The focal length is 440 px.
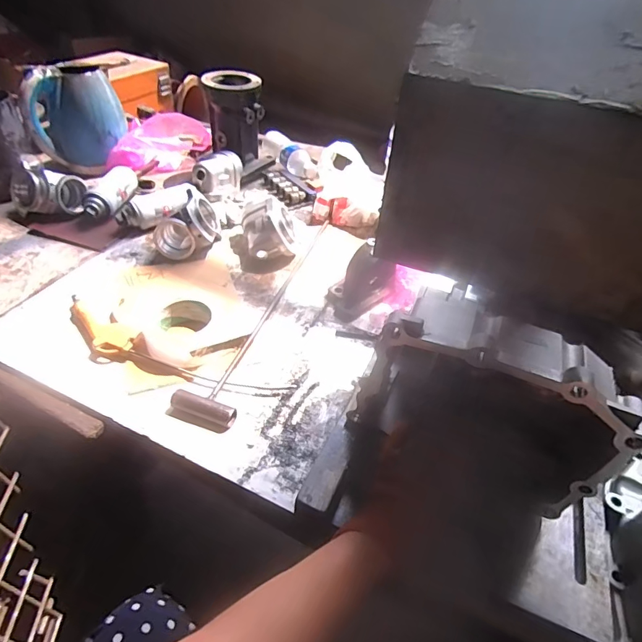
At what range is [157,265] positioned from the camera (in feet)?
2.659

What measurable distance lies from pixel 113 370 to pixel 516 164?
0.585 metres

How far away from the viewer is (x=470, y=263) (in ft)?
0.864

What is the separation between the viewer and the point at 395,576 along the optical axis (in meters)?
0.499

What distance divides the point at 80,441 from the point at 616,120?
84.2cm

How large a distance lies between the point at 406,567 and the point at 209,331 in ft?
1.299

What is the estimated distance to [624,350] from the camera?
2.017 feet

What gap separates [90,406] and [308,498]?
345 millimetres

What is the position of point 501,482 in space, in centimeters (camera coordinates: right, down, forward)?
(20.2, 18.1, 49.7)

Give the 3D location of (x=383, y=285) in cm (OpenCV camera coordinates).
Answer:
(10.5, -6.0, 74.4)

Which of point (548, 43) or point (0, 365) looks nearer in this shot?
point (548, 43)

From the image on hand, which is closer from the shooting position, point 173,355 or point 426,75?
point 426,75

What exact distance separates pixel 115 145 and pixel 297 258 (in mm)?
548

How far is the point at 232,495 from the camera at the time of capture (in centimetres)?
96.4

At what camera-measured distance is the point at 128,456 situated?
34.31 inches

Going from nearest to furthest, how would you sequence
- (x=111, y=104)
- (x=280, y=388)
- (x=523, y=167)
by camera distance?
1. (x=523, y=167)
2. (x=280, y=388)
3. (x=111, y=104)

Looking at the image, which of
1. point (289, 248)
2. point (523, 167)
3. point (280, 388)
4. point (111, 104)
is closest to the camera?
point (523, 167)

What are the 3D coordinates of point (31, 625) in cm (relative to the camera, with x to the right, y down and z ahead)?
(-40.3, 42.4, 61.7)

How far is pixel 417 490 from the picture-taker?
0.517 m

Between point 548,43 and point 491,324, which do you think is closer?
point 548,43

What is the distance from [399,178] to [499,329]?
226 mm

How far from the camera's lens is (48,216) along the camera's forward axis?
2.863 feet

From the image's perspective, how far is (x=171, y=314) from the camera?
671 mm
